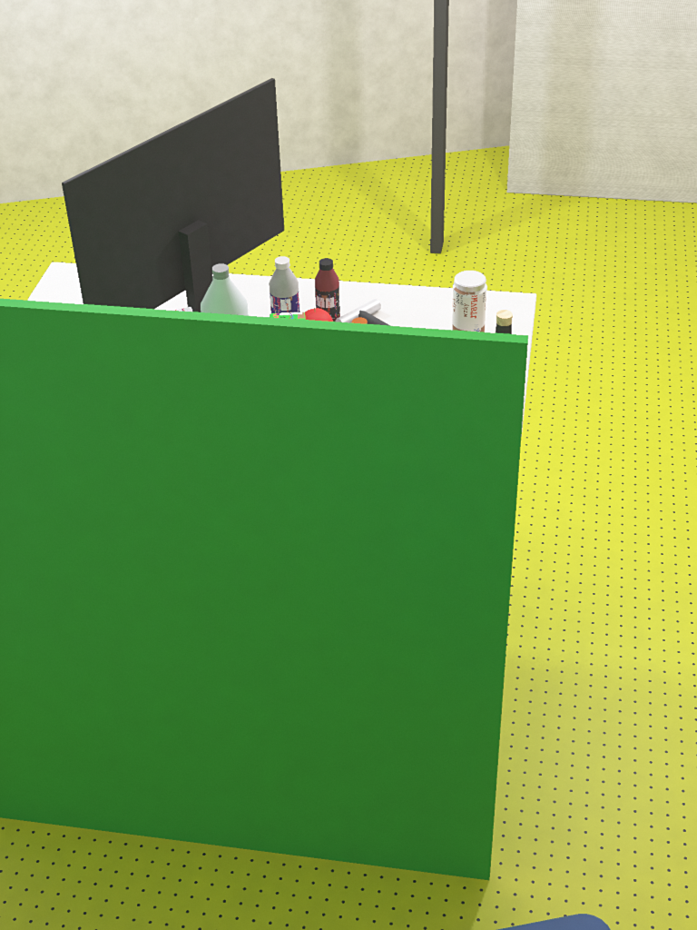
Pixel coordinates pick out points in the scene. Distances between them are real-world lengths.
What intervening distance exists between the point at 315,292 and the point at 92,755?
1.045 meters

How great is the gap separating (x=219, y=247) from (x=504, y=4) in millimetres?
2532

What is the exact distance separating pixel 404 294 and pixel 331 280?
216mm

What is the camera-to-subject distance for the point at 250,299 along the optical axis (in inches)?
115.86

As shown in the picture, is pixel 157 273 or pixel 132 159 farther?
pixel 157 273

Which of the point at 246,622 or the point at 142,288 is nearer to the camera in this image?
the point at 246,622

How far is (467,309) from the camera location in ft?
8.947

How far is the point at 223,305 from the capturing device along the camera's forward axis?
2.458m

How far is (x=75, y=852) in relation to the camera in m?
2.734

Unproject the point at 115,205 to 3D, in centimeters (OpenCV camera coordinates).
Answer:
(-42.8, -47.6, 246.1)

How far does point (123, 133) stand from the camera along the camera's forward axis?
482.8cm

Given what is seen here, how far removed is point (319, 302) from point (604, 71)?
85.31 inches

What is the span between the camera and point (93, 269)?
2.480 m

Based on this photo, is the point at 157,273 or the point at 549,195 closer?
the point at 157,273

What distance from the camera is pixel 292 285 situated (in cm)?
274.2

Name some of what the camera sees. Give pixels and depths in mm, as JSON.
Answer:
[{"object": "monitor", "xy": [179, 205], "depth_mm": 2594}, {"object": "jar", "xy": [469, 301], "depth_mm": 2716}]

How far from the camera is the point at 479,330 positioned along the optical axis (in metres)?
2.767

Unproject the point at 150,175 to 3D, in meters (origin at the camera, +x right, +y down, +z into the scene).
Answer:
(-0.370, -0.540, 2.500)
